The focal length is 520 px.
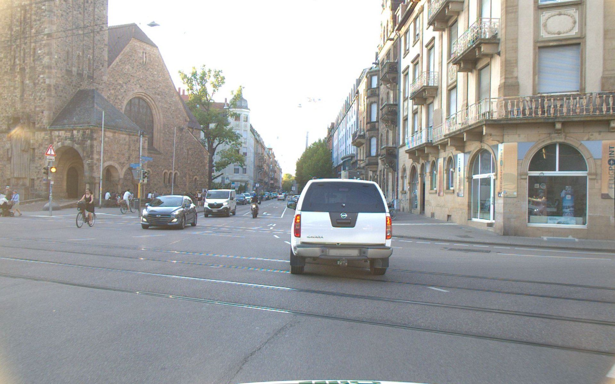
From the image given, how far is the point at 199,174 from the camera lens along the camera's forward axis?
73.5 meters

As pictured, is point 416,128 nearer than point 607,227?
No

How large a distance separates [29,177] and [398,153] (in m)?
34.1

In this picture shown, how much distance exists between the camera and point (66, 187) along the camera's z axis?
49262mm

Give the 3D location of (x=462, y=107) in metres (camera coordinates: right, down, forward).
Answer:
(8.06, -4.18, 27.88)

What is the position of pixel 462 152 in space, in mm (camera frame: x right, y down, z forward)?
(7909, -1841, 27342)

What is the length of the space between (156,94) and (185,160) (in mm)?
9577

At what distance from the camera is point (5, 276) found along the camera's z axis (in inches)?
365

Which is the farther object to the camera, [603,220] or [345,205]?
[603,220]

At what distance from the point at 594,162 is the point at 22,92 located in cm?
4864

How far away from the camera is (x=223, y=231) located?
2266 cm

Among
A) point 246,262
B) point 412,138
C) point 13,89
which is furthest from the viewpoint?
point 13,89

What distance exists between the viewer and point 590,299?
8150 millimetres

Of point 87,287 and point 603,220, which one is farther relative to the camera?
point 603,220

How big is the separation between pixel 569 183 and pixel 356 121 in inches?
2306

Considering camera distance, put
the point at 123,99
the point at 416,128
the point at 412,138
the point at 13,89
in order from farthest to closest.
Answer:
the point at 123,99
the point at 13,89
the point at 416,128
the point at 412,138

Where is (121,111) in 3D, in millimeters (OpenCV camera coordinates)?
(-21498, -8310, 58070)

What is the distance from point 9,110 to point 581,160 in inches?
1944

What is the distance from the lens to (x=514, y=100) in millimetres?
21988

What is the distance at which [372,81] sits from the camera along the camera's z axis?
5737 cm

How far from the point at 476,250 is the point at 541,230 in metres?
5.93

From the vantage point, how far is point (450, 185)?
3062cm

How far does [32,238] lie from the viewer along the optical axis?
55.6 ft
